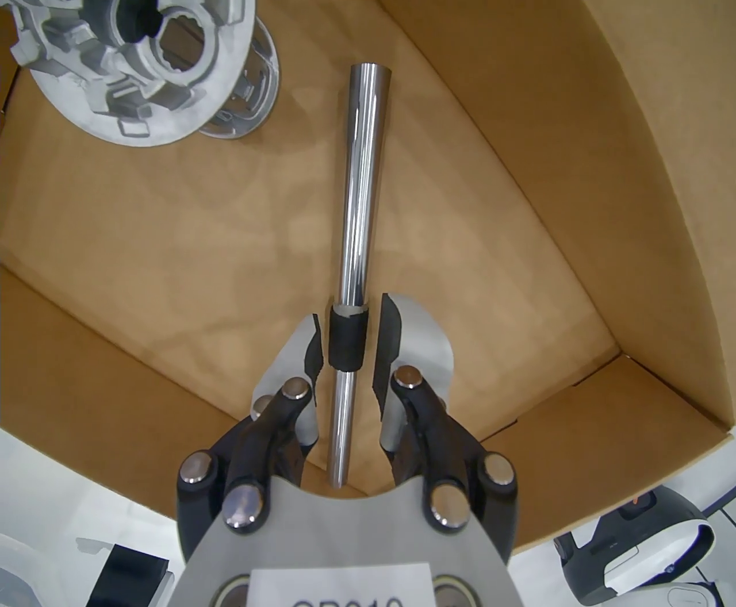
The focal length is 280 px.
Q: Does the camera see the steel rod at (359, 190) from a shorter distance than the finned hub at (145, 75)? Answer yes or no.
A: no
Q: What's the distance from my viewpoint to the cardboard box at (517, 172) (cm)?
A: Roughly 10.9 centimeters from the viewpoint.
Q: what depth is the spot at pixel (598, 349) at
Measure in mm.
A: Maybe 155 millimeters.
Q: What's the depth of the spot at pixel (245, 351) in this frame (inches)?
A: The camera is 6.4 inches from the spot at pixel (245, 351).
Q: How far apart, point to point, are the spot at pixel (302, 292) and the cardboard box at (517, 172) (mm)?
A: Close to 115 millimeters.
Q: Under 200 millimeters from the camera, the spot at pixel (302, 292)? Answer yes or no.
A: yes
